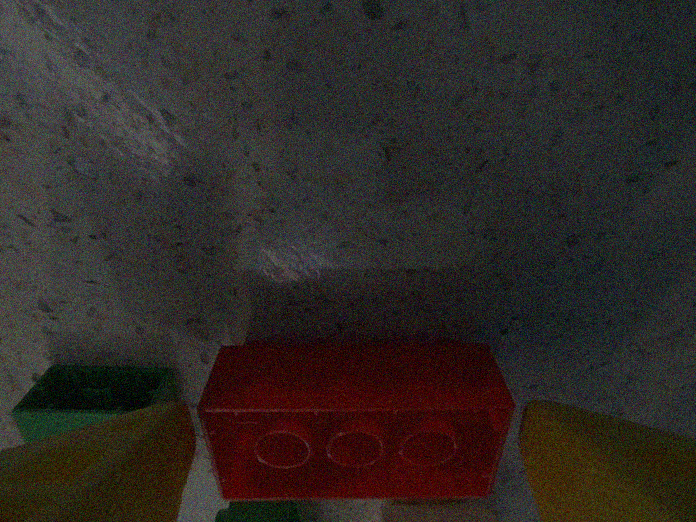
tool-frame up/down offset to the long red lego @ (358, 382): Up: 0.4 inches.
